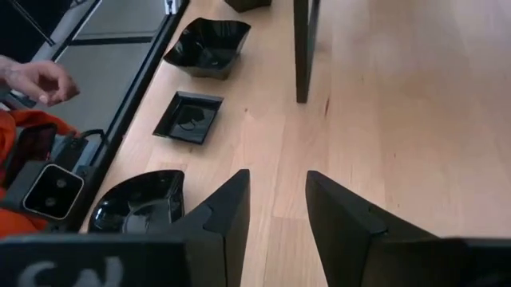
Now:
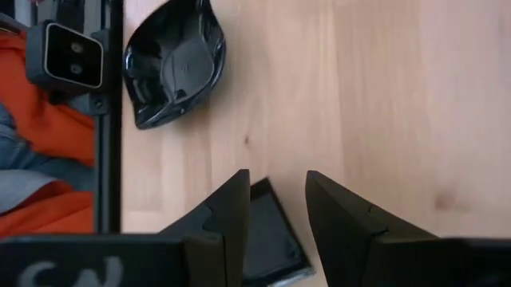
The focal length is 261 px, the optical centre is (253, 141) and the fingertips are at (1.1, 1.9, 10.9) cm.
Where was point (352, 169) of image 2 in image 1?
out of view
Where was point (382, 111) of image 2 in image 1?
out of view
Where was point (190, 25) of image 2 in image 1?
[160, 189]
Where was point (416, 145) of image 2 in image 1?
out of view
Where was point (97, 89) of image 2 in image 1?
[61, 219]
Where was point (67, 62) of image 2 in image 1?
[45, 196]
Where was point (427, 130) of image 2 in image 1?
out of view
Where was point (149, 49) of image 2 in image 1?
[120, 212]
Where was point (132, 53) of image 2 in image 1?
[105, 208]
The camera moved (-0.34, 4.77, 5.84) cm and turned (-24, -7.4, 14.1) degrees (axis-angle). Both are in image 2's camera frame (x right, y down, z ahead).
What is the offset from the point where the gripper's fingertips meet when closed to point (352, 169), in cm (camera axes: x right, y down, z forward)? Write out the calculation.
In image 1: out of view, so can't triangulate
Estimated depth ≈ 15.8 cm
Right of the camera = (x - centre x) × depth / focal length = (352 - 253) × 15.8 / 261 = 6.0 cm
Down from the camera = (y - centre y) × depth / focal length = (169 - 141) × 15.8 / 261 = 1.7 cm
From the fingertips = (right, down, depth) - fingertips = (6.0, 1.7, 15.8) - (1.1, 1.9, 10.9) = (4.9, -0.2, 4.9) cm
If I closed now, would that point be between the fingertips? no
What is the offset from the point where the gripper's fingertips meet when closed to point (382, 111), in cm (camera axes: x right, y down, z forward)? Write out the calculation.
In image 1: out of view, so can't triangulate
Estimated depth ≈ 15.4 cm
Right of the camera = (x - centre x) × depth / focal length = (382 - 253) × 15.4 / 261 = 7.6 cm
Down from the camera = (y - centre y) × depth / focal length = (111 - 141) × 15.4 / 261 = -1.8 cm
From the fingertips = (right, down, depth) - fingertips = (7.6, -1.8, 15.4) - (1.1, 1.9, 10.9) = (6.5, -3.7, 4.5) cm
If I closed now, would that point be between the fingertips? no
